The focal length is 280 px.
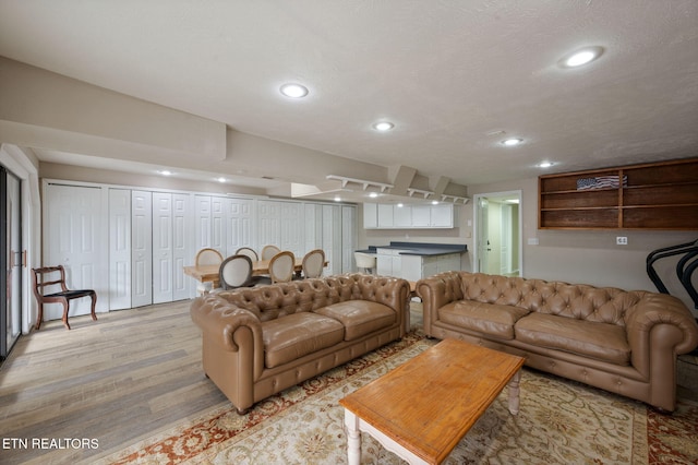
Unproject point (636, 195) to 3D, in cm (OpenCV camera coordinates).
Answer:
(425, -54, 418)

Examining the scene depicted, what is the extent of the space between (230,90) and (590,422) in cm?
333

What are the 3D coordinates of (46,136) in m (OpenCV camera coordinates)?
(-2.03, -0.64, 1.89)

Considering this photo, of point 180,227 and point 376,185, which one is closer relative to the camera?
point 376,185

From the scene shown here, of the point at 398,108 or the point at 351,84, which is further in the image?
the point at 398,108

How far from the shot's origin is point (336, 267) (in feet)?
25.6

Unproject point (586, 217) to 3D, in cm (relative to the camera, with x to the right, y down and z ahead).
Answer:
(384, -24, 458)

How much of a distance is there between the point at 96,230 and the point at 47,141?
3089mm

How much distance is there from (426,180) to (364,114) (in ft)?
9.79

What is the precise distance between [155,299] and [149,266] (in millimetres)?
588

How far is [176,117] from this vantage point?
220cm

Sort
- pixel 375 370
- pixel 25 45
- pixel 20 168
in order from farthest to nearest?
pixel 20 168 → pixel 375 370 → pixel 25 45

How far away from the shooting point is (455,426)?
4.41 feet

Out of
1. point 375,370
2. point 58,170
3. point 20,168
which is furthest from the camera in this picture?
point 58,170

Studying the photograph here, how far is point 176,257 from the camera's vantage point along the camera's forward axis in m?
5.20

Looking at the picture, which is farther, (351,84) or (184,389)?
(184,389)

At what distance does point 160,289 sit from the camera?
502cm

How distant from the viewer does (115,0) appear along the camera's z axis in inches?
44.5

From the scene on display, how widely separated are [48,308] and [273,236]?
3695 mm

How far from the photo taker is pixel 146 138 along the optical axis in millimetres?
2070

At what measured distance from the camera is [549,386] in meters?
2.38

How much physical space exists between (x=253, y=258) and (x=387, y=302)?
10.6ft

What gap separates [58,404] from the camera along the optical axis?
85.1 inches
